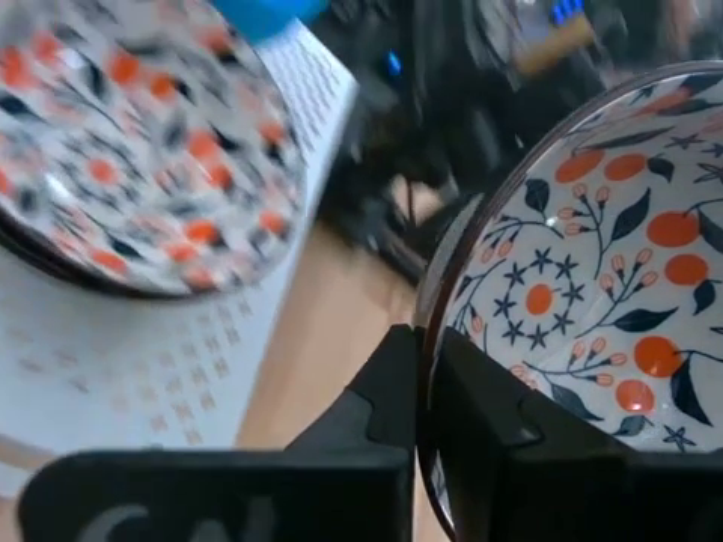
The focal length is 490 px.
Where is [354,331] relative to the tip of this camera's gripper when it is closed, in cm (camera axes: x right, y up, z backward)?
(-1.9, -5.2, -45.8)

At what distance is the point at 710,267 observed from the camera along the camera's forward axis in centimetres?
14.8

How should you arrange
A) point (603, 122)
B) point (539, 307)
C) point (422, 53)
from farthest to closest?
1. point (422, 53)
2. point (539, 307)
3. point (603, 122)

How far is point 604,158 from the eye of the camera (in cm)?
13.5

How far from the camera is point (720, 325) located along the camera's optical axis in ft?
0.486

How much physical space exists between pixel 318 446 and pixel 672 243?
0.140 m

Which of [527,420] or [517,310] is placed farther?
[517,310]

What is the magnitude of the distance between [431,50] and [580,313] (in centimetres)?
34.8

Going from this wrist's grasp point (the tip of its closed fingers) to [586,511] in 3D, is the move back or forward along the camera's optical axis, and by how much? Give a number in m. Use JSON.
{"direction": "back", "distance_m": 0.068}

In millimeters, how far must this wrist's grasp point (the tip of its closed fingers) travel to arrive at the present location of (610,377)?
81

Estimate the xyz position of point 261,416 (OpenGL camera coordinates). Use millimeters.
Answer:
(-90, -131, -437)

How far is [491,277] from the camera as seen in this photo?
0.449ft

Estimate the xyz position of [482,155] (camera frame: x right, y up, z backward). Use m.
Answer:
(0.098, 0.093, -0.390)

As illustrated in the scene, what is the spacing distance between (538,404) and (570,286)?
0.303ft

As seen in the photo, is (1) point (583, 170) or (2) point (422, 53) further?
(2) point (422, 53)

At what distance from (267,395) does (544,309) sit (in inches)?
13.74

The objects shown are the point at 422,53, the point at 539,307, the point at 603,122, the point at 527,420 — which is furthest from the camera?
the point at 422,53

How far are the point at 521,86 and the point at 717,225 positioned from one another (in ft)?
0.857

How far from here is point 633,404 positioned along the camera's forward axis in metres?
0.150

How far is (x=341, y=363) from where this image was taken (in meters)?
0.533

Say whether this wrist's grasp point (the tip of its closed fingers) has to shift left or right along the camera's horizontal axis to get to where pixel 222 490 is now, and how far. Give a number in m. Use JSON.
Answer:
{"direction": "left", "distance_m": 0.021}

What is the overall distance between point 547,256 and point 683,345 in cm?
5.4

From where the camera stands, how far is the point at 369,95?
47.0 cm

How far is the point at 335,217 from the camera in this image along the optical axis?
1.870ft

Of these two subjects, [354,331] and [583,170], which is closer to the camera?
[583,170]

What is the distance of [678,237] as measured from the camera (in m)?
0.147

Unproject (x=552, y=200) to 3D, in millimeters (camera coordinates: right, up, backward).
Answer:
(54, 20, -137)
